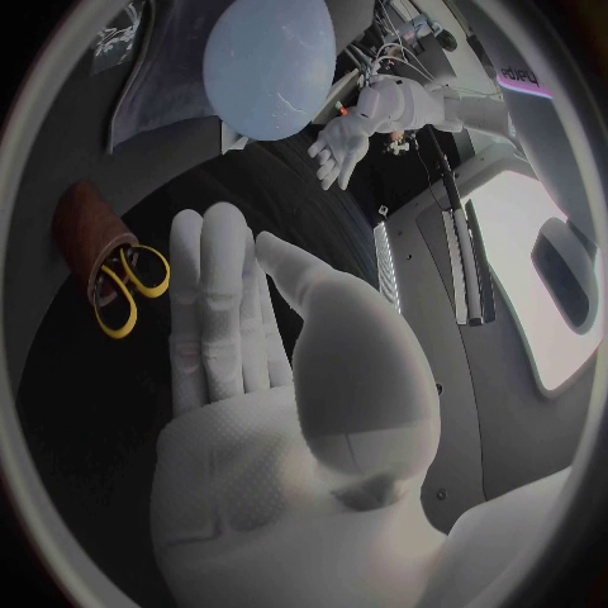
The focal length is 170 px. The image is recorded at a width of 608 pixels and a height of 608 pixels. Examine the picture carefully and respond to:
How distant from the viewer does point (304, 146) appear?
187.7 cm

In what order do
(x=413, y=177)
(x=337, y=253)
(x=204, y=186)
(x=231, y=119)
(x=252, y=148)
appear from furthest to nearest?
1. (x=413, y=177)
2. (x=337, y=253)
3. (x=252, y=148)
4. (x=204, y=186)
5. (x=231, y=119)

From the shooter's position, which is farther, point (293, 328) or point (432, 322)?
point (432, 322)

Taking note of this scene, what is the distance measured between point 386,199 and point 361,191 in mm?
469

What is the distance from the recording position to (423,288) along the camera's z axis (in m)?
1.604

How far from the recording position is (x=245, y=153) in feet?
3.220

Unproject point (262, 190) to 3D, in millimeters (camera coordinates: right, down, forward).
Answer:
(-239, -582, 997)

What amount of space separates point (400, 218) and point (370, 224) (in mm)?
592

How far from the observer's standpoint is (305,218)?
1.261 m

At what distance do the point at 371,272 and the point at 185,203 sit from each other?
2.008 meters

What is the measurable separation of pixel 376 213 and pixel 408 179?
0.765 meters

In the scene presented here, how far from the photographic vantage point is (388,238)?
8.125 feet

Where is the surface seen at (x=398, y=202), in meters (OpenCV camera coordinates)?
(1.733, -1.432, 2.526)

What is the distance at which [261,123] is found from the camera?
17.2cm

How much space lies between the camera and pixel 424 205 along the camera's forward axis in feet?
6.882

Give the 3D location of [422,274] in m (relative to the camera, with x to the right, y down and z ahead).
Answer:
(1.435, -0.274, 1.695)

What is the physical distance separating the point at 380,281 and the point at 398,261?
1.124ft

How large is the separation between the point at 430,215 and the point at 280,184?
2.196 metres

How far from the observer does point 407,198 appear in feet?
7.969

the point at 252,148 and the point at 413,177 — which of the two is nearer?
the point at 252,148

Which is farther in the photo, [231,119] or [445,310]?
[445,310]

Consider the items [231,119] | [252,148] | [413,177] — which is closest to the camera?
[231,119]

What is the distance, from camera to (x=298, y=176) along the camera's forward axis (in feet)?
4.666
